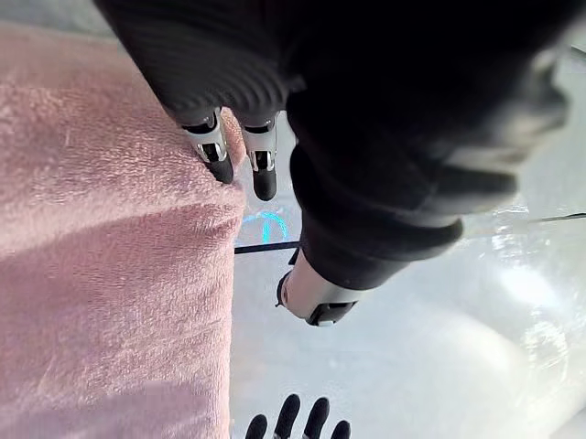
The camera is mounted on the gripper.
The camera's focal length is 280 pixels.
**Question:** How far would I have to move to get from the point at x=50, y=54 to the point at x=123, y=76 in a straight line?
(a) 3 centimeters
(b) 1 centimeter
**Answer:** (a)

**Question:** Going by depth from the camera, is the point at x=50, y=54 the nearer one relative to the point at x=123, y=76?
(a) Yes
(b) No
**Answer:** (a)

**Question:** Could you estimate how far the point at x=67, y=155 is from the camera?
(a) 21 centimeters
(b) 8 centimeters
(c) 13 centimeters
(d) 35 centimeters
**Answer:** (c)

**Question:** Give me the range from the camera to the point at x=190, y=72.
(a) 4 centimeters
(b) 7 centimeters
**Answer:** (b)

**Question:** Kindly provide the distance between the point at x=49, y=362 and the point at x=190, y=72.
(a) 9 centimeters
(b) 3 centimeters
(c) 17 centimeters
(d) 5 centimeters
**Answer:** (c)

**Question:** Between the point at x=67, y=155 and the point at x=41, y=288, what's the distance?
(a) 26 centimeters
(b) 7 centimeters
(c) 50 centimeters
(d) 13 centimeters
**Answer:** (b)

